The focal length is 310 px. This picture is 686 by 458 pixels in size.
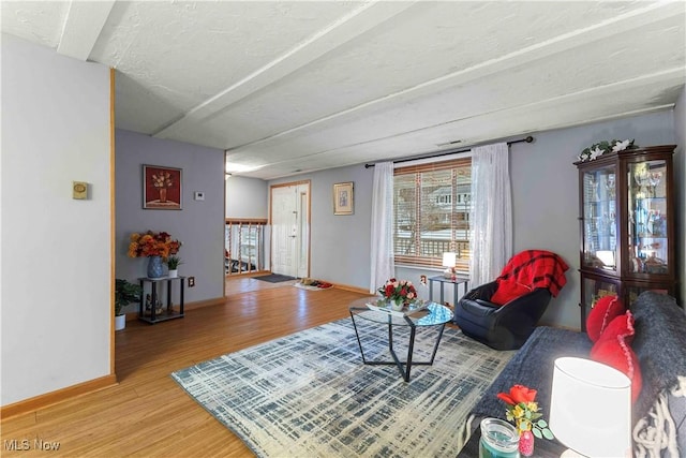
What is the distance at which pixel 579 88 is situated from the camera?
8.14ft

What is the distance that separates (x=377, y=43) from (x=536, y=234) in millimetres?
2959

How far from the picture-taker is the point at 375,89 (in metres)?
2.56

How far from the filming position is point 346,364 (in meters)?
2.65

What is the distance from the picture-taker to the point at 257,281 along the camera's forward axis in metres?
6.45

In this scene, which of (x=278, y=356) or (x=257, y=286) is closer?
(x=278, y=356)

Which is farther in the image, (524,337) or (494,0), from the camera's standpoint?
(524,337)

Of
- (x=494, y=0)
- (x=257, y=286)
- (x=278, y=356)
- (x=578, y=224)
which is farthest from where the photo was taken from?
(x=257, y=286)

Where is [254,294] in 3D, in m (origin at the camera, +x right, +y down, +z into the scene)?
(-1.49, 1.10, 5.29)

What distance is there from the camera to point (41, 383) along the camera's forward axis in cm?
204

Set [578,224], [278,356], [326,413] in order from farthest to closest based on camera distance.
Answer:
[578,224], [278,356], [326,413]

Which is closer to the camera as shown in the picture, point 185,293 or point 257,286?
point 185,293

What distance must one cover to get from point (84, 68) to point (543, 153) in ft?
14.4

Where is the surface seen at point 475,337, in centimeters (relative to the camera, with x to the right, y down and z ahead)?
(131, 107, 311)

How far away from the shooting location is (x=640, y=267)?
8.69 feet

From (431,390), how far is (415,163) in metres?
3.37

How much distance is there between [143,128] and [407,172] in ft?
11.9

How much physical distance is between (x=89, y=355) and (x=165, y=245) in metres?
1.80

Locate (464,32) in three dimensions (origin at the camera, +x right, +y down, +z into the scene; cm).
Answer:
(70, -113, 181)

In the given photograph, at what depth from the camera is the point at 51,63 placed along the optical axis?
2059 mm

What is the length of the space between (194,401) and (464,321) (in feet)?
8.21

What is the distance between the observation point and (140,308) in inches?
154

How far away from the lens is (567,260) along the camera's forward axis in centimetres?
347
